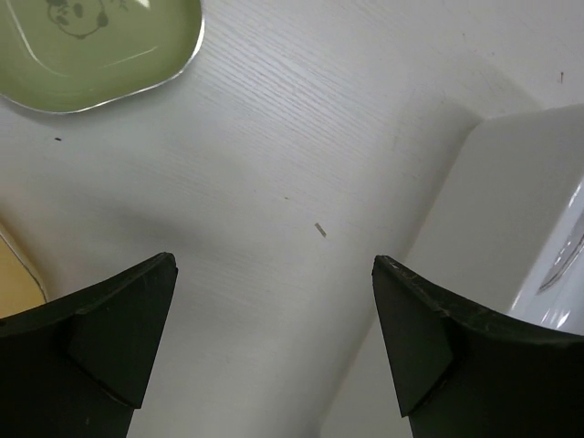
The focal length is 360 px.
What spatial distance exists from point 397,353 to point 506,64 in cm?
33.7

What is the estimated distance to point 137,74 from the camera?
25.2 centimetres

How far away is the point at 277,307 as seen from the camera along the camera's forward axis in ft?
1.091

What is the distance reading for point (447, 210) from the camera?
1.037 ft

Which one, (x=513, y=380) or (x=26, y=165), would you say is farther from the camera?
(x=26, y=165)

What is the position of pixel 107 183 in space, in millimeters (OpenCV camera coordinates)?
(-135, -29, 270)

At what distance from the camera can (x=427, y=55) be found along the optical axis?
312 millimetres

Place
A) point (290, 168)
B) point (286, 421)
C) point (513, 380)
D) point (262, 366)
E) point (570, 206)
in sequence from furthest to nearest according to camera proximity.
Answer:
point (286, 421) > point (262, 366) > point (290, 168) > point (570, 206) > point (513, 380)

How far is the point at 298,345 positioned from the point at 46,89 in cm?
29.4

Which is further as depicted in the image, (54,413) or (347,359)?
(347,359)

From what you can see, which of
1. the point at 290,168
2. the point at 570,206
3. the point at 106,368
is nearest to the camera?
the point at 106,368

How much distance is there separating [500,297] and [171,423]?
301mm

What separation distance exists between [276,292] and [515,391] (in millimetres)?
276

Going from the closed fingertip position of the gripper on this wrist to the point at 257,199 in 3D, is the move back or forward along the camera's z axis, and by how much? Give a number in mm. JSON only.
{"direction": "forward", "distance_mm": 153}

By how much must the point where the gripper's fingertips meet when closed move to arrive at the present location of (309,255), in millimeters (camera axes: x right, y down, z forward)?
(28, 14, 179)

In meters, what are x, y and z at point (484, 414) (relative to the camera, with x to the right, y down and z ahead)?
(0.039, 0.037, 0.069)

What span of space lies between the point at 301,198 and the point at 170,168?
0.365ft

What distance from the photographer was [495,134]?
0.299m

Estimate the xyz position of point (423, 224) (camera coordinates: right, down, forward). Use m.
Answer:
(0.134, 0.002, 0.344)

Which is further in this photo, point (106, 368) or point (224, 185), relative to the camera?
point (224, 185)

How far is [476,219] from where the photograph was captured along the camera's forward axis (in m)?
0.274

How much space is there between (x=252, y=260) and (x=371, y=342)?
0.145 metres

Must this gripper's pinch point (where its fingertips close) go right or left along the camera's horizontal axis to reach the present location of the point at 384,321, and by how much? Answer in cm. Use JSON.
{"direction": "right", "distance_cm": 4.2}

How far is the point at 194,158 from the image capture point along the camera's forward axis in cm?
28.2

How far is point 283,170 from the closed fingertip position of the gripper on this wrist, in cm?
16.5

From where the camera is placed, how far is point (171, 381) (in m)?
0.323

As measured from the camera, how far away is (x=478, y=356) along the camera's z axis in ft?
0.220
